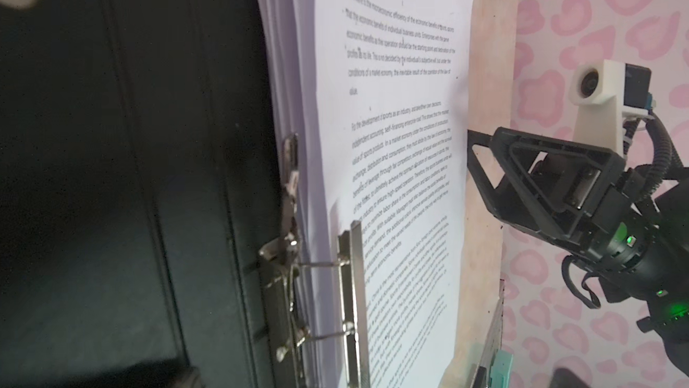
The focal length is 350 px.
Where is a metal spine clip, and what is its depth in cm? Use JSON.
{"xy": [282, 264], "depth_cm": 12.0}
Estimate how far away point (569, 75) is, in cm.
59.2
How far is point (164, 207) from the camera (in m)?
0.086
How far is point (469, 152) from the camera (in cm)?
30.4
